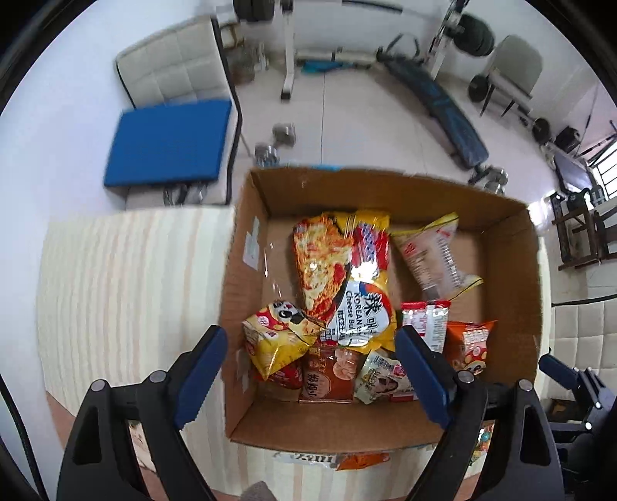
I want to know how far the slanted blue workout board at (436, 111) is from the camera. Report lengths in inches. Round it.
41in, roughly.
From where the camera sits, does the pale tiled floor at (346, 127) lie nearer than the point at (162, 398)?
no
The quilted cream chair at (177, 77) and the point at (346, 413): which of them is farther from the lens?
The quilted cream chair at (177, 77), it's more distant.
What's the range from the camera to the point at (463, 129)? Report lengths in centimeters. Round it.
Estimated at 106cm.
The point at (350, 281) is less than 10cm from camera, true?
no
